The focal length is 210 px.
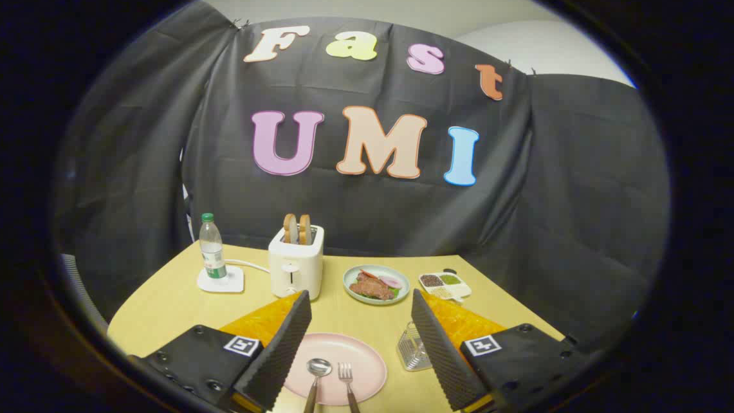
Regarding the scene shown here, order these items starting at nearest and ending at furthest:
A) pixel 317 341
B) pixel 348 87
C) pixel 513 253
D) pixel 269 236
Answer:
pixel 317 341 < pixel 348 87 < pixel 269 236 < pixel 513 253

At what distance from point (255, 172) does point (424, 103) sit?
2.508 feet

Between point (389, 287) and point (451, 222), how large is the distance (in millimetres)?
489

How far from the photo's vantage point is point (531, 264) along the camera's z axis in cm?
74.8

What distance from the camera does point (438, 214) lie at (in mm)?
887

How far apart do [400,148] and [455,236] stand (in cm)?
50.1

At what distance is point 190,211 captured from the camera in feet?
2.369

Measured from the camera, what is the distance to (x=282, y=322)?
8.9 cm

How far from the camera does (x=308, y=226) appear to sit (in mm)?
538

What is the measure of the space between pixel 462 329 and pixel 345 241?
796mm

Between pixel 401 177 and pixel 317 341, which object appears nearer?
pixel 317 341

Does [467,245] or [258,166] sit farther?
[467,245]

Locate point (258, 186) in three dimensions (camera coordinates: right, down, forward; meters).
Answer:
(-0.430, -0.091, 0.754)

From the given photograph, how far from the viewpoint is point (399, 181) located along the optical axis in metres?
0.842

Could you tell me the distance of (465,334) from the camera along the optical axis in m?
0.076

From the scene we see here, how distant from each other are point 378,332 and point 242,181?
0.768 m

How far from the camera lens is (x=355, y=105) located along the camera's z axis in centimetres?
73.7

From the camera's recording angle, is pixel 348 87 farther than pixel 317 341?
Yes

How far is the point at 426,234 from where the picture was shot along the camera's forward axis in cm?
88.8

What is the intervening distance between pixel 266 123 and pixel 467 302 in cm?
100.4

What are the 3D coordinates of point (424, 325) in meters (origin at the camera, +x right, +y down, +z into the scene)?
(0.034, 0.081, 0.103)

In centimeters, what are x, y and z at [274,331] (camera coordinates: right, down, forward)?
(-4.6, 7.0, 7.9)

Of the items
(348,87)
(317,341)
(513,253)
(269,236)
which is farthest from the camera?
(513,253)
